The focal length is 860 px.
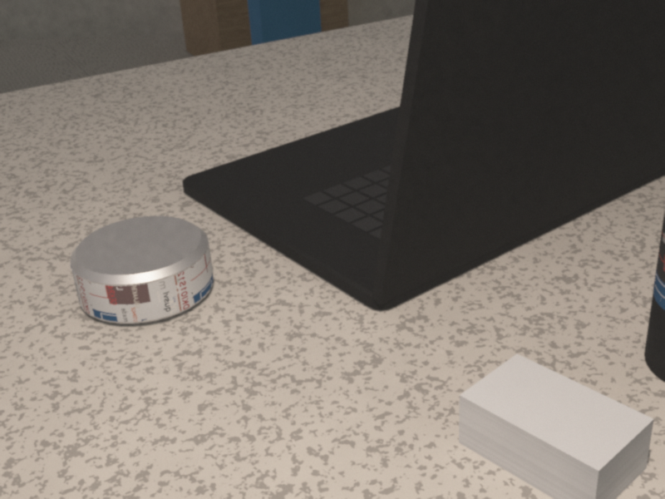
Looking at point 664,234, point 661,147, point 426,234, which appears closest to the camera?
point 664,234

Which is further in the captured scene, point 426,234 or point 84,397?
point 426,234

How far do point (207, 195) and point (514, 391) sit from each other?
32.5cm

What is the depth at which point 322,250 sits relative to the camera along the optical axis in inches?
22.14

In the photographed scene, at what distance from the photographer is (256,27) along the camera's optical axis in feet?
7.676

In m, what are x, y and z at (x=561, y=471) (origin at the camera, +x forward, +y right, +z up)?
(0.368, 0.097, -0.095)

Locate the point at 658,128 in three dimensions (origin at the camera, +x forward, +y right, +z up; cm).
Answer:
(61.1, 23.1, 8.6)

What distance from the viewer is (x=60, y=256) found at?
0.601 m

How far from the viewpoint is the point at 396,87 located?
88.3 cm

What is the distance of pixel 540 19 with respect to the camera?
453 millimetres

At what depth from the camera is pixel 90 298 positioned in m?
0.515

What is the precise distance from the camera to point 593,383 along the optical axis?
44.6 cm

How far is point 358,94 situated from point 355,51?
0.157 meters

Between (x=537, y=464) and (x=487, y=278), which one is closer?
(x=537, y=464)

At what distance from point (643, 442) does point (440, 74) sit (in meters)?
0.196

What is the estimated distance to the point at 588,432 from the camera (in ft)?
1.220

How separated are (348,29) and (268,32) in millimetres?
1277

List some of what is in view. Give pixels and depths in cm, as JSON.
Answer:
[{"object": "can", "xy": [142, 269], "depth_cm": 50.6}, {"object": "laptop", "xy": [466, 148], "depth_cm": 47.5}, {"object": "block", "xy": [554, 432], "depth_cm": 37.3}]
